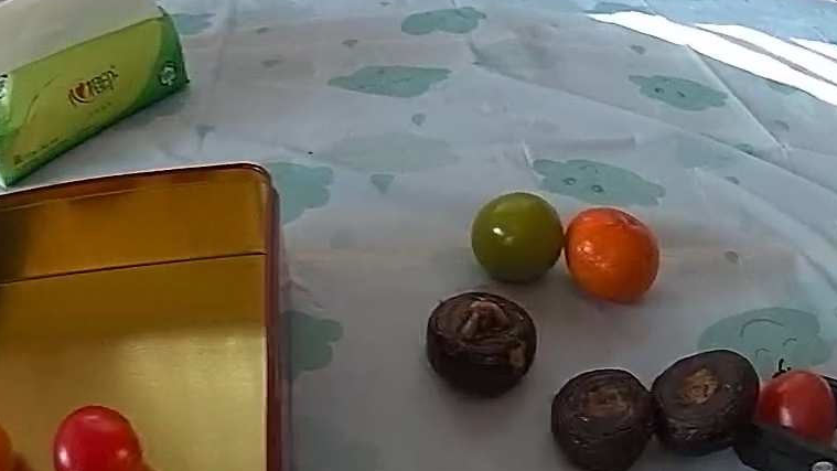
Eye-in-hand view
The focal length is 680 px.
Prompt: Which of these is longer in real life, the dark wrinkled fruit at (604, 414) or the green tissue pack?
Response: green tissue pack

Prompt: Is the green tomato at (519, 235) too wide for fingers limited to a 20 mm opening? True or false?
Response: True

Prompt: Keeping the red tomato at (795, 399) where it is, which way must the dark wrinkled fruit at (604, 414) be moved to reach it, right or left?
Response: right

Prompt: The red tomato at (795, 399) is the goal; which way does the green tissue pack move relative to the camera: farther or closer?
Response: closer

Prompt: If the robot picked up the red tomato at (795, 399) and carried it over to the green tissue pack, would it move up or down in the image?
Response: up

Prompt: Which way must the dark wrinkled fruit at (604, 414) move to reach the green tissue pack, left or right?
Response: left

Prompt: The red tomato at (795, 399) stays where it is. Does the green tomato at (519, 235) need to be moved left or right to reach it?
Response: right

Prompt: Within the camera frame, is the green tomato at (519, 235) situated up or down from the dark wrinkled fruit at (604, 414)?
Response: up

